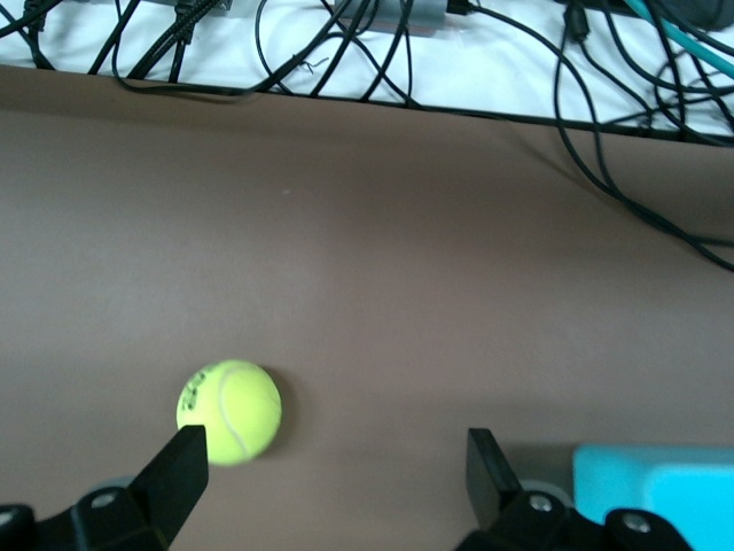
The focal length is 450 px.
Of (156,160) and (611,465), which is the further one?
(156,160)

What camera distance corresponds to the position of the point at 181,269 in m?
0.336

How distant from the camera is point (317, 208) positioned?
1.149 ft

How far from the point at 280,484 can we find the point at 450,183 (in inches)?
10.31

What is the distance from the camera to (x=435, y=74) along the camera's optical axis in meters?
0.371

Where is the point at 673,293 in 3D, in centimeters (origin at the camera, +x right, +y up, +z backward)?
(24.4, -1.3, -35.2)

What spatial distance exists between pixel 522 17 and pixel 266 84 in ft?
0.743

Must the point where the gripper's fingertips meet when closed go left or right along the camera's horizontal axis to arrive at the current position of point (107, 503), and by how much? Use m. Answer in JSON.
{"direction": "left", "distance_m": 0.051}

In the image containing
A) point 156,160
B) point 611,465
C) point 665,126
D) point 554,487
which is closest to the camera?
point 611,465

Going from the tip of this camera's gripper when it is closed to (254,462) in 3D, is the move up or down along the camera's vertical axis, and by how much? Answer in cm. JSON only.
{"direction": "down", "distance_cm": 7.3}

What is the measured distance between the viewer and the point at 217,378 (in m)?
0.282

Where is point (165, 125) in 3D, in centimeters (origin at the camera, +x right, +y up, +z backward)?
(-16.4, 12.2, -35.4)

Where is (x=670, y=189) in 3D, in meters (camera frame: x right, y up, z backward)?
(0.249, 0.072, -0.364)

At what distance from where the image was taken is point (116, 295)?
0.331 metres

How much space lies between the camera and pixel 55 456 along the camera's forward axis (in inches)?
12.27

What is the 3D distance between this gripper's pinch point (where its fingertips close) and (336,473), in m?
0.176

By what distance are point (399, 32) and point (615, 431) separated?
1.176 ft

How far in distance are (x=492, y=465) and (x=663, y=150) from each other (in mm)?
361

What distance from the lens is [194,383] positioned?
11.24 inches

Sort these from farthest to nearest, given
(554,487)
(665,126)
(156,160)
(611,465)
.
(665,126) > (156,160) > (554,487) > (611,465)

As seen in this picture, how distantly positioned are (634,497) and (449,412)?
0.123 m

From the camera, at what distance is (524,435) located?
12.96 inches

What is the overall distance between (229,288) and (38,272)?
0.144 m

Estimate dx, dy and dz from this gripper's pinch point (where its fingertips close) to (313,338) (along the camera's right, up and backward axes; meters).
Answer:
(-0.031, 0.014, -0.168)

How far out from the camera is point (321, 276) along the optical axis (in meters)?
0.341

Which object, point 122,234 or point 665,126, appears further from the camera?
point 665,126
